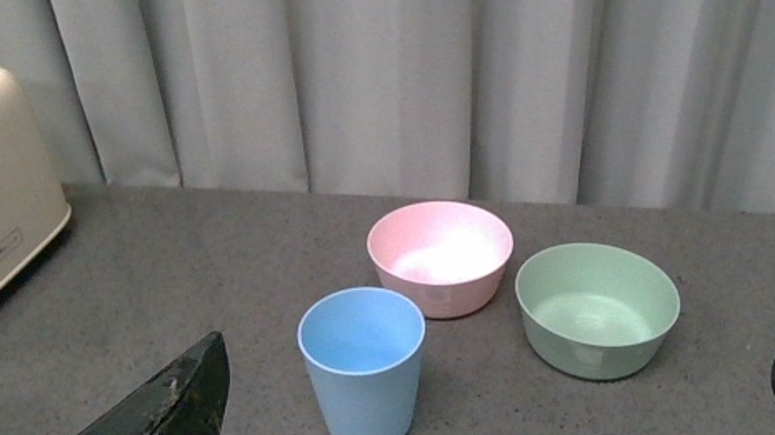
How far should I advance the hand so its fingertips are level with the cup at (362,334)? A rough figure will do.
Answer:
27 cm along the approach axis.
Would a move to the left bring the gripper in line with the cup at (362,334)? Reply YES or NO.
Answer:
YES.
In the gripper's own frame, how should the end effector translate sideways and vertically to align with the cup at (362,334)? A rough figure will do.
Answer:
Go 6 cm to the left and 23 cm down.
